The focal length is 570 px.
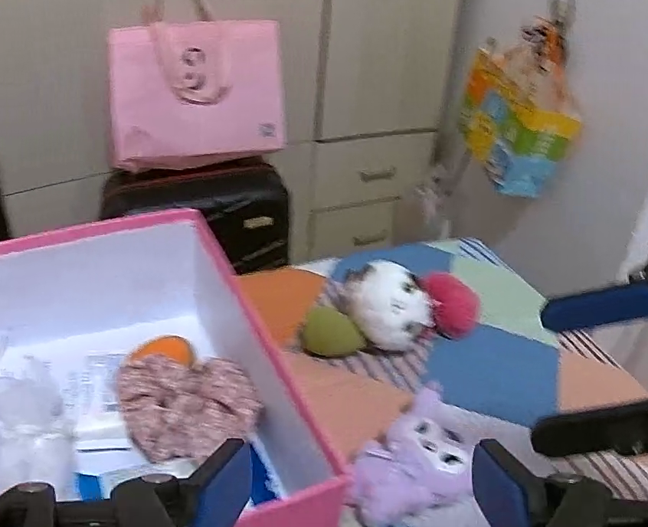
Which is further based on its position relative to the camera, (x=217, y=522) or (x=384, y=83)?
(x=384, y=83)

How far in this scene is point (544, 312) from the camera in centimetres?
23.8

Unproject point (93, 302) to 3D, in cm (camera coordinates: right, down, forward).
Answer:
(-20.0, 3.0, 46.7)

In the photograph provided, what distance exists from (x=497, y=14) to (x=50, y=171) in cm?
101.7

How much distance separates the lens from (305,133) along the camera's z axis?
50.77 inches

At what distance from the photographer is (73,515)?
0.087 metres

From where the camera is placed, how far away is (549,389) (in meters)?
0.477

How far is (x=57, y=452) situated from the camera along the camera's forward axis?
0.336 meters

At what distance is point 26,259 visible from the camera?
0.419m

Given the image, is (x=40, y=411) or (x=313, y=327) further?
(x=313, y=327)

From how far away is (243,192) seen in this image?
3.438ft

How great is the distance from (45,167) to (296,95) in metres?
0.554

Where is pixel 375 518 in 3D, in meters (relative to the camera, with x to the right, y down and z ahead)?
(0.032, 0.164, 0.343)

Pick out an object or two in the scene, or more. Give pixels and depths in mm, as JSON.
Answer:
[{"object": "red pompom", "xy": [453, 302], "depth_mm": 518}, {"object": "open pink cardboard box", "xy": [288, 519], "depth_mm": 255}, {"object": "patchwork-covered table", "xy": [502, 374], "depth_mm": 490}, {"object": "pink floral fabric scrunchie", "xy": [188, 400], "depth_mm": 370}, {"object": "lilac plush toy", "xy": [414, 462], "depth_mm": 361}]

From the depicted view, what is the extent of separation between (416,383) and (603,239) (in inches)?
27.36

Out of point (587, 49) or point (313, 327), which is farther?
point (587, 49)

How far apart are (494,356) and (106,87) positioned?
34.94 inches

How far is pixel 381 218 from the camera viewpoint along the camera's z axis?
5.029 feet
